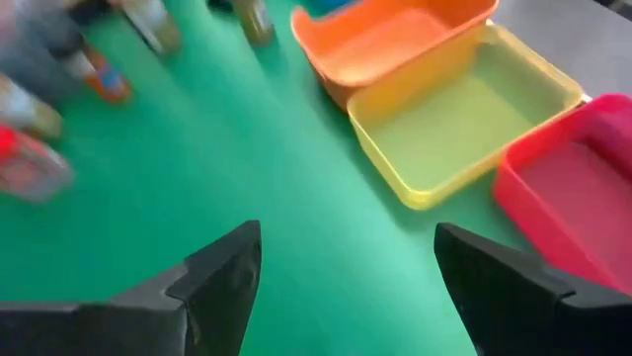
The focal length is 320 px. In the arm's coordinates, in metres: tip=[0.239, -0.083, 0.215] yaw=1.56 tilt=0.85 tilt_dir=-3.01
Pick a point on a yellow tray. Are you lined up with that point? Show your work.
Yellow tray: at (439, 115)
Spot straight below the gripper: (370, 305)
Error right in the picture ~ 0.096 m
Error up in the picture ~ 0.204 m
Picture right, in the arm's axes = (cos(yaw), sin(yaw)) = (cos(1.56), sin(1.56)) = (0.011, 1.000)
Picture up, in the arm's axes = (-sin(yaw), cos(yaw)) = (-1.000, 0.011)
Move = error right * picture right + error up * picture up = 0.096 * (0.011, 1.000) + 0.204 * (-1.000, 0.011) = (-0.203, 0.098) m
Target = tip + move = (0.239, -0.083) + (-0.203, 0.098) = (0.036, 0.015) m
Length of the move = sqrt((-0.203)**2 + 0.098**2) = 0.225 m
Lined up (within 0.02 m)? 0.225 >= 0.02, so no
